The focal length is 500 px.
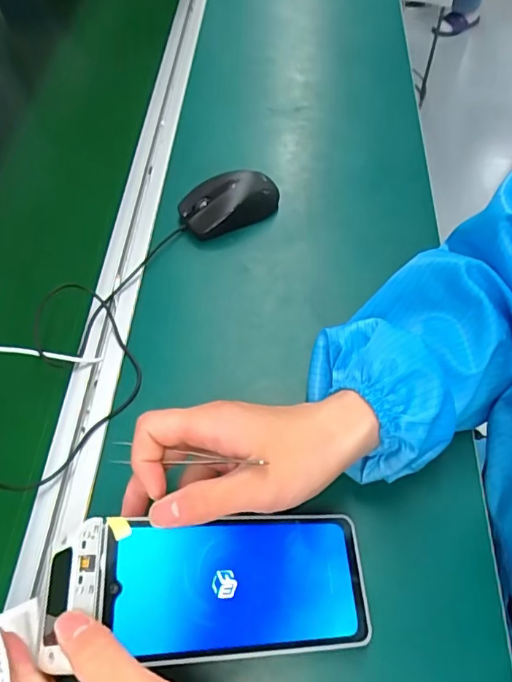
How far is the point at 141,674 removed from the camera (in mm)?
247

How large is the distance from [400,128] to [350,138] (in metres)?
0.07

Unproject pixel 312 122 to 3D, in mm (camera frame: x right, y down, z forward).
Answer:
(71, -274, 628)

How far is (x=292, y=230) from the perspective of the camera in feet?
1.75

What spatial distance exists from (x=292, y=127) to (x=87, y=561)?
0.53 m

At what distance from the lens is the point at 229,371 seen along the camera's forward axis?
1.413 ft

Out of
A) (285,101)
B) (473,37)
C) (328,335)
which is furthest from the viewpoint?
(473,37)

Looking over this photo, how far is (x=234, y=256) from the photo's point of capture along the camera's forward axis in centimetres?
50.0

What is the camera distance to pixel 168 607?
0.30 metres

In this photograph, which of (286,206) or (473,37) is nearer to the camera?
(286,206)

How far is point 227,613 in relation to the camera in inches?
11.93

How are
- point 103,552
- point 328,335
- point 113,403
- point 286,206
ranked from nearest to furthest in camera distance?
point 103,552 → point 328,335 → point 113,403 → point 286,206

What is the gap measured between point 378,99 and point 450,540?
0.51 m

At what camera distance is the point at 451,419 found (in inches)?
13.64

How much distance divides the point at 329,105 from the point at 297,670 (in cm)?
60.3

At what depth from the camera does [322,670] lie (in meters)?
0.33

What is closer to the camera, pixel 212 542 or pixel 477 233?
pixel 212 542

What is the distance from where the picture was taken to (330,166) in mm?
581

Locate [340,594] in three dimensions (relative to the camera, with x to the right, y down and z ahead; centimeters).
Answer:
(5.5, 16.4, 32.4)

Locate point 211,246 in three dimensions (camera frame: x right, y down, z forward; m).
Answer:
(-0.045, -0.095, 0.508)

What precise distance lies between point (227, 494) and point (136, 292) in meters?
0.25

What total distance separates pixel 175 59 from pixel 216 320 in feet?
1.49

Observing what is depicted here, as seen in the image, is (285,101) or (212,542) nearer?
(212,542)
